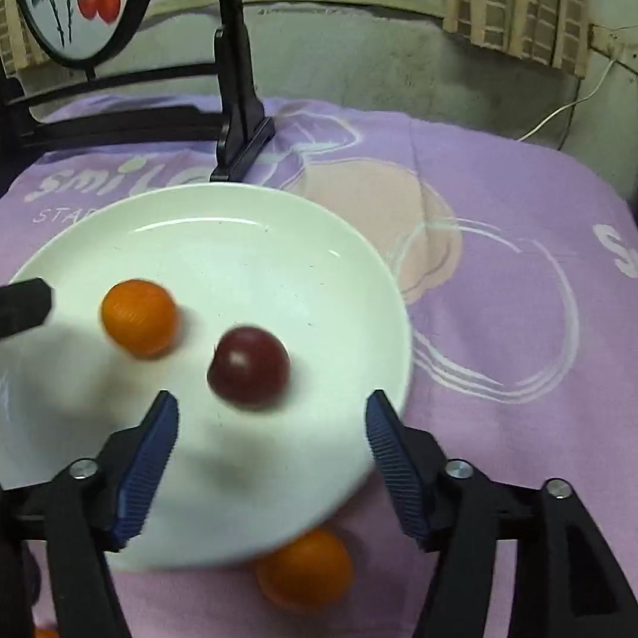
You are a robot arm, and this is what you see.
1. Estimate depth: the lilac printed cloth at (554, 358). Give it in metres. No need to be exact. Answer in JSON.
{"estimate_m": 0.17}
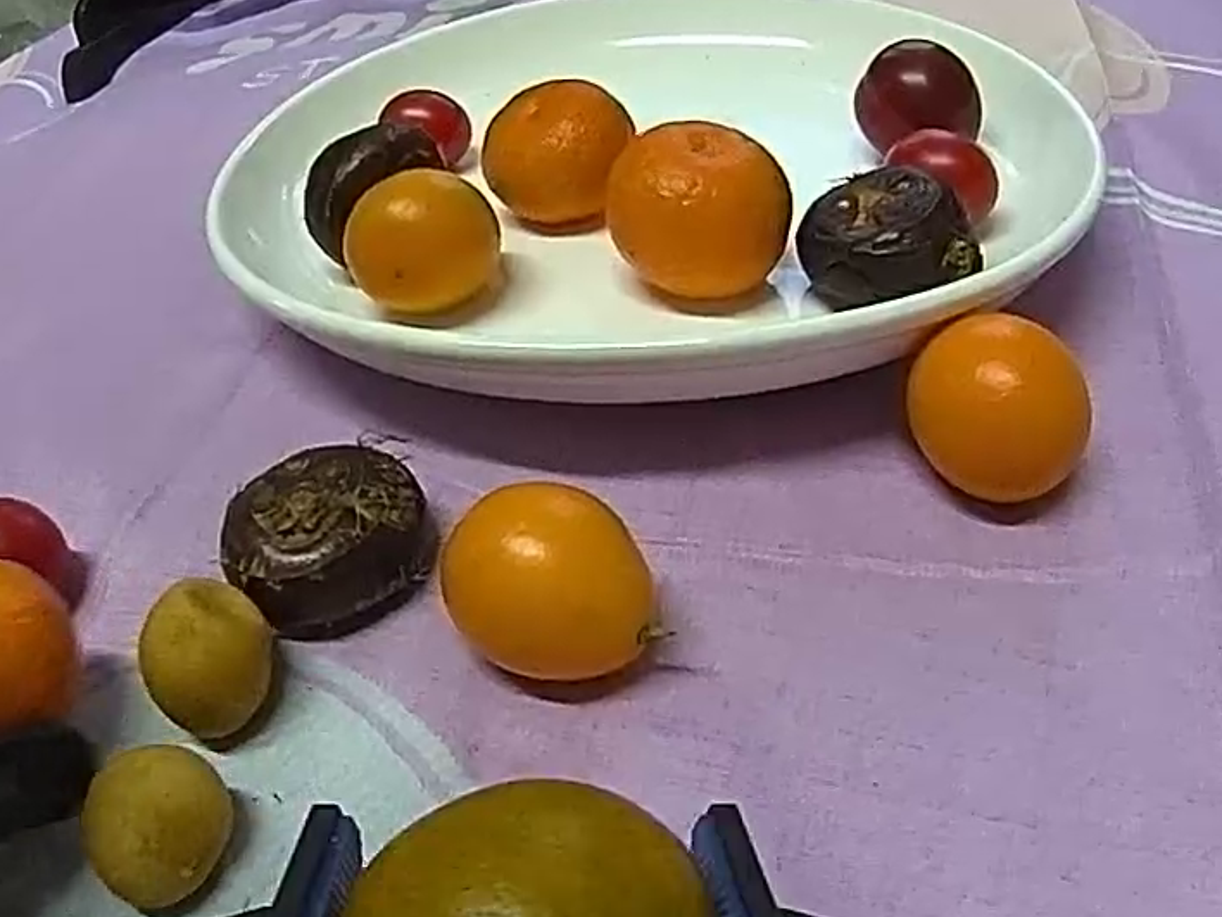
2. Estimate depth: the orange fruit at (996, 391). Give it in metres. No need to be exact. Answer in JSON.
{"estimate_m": 0.19}
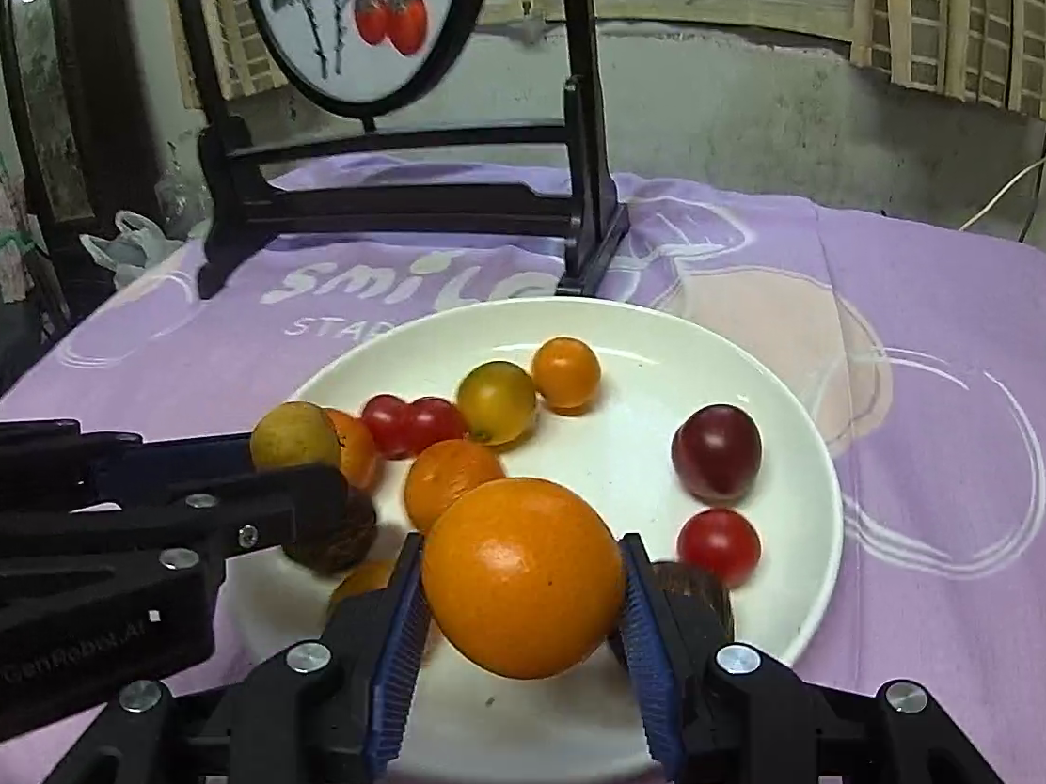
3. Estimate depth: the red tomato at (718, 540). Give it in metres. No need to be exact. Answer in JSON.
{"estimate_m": 0.19}
